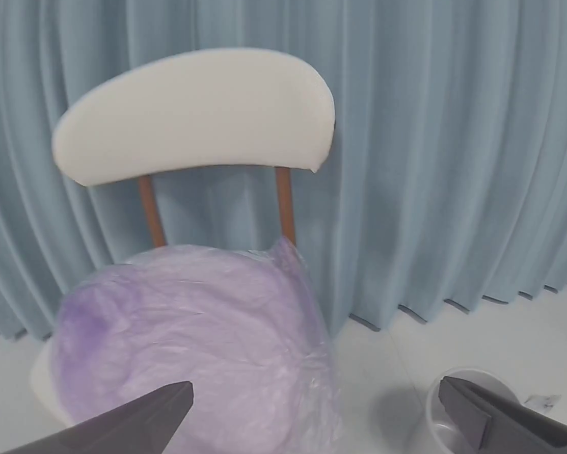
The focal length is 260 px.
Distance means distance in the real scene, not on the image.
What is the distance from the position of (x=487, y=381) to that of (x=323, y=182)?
578 millimetres

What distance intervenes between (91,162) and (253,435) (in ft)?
1.592

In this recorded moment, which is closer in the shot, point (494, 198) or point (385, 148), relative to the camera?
point (385, 148)

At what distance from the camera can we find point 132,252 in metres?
0.647

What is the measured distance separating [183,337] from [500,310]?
114.7 centimetres

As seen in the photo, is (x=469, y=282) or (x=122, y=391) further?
(x=469, y=282)

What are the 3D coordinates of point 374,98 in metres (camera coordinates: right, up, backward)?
(0.202, 0.300, -0.556)

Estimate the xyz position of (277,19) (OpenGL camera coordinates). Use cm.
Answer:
(-2.0, 42.4, -46.7)

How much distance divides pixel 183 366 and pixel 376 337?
71.4 centimetres

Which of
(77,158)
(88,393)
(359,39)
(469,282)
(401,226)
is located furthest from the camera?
(469,282)

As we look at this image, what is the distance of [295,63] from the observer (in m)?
0.342

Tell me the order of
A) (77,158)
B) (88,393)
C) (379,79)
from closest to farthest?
(88,393) → (77,158) → (379,79)

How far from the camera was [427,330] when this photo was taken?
807 millimetres

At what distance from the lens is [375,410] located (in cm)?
58.5

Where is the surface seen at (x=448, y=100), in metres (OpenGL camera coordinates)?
(0.407, 0.333, -0.564)

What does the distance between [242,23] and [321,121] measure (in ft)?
0.960

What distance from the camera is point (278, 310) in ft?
1.231

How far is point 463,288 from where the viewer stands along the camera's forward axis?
2.714 ft

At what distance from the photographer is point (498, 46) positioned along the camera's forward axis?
1.407 feet

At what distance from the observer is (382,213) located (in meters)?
0.648

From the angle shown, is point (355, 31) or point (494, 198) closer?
point (355, 31)

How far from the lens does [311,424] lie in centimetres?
22.5

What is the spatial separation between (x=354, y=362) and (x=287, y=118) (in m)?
0.716
